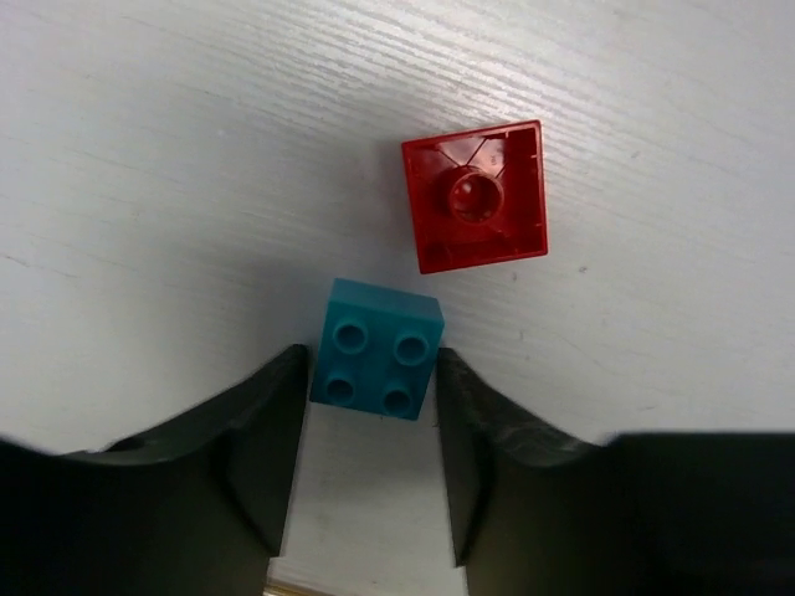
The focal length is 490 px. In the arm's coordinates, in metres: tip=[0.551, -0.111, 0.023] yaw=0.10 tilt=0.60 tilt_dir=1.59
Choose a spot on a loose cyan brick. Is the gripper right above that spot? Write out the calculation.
Loose cyan brick: pixel (377, 342)
Where the gripper would land: (370, 357)
Gap right in the image ≈ 0.001 m
Gap up in the image ≈ 0.012 m
Image right, in the arm's axes = (cos(yaw), sin(yaw)) = (cos(0.10), sin(0.10)) = (0.995, 0.100)
Image up, in the arm's axes = (-sin(yaw), cos(yaw)) = (-0.100, 0.995)
Move = gap right × image right + gap up × image up = 0.001 × (0.995, 0.100) + 0.012 × (-0.100, 0.995) = (0.000, 0.012) m
Target = tip + move = (0.551, -0.111) + (0.000, 0.012) = (0.551, -0.099) m
Distance to move = √(0.000² + 0.012²) = 0.012 m
Lined up (within 0.02 m)? 0.012 < 0.02, so yes
